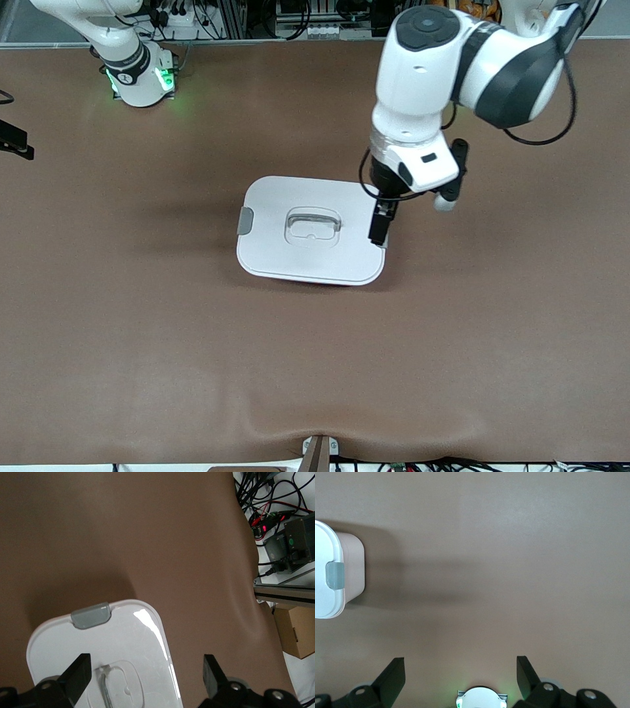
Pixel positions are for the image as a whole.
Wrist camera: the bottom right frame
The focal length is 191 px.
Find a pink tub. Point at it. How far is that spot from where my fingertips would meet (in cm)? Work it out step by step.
Where the fingertips would meet: pixel (461, 660), depth ≈ 16.4 cm
Pink tub: pixel (353, 566), depth ≈ 51.2 cm
Ahead = object depth - fingertip depth = 51.2 - 16.4 = 34.8 cm
Right of the fingertips ≈ -31.6 cm
Down from the fingertips ≈ -12.7 cm
Distance = √(ahead² + right² + down²) = √(34.8² + (-31.6)² + (-12.7)²) = 48.7 cm
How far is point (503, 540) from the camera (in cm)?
54.8
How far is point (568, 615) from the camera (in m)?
0.598
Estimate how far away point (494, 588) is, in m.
0.590
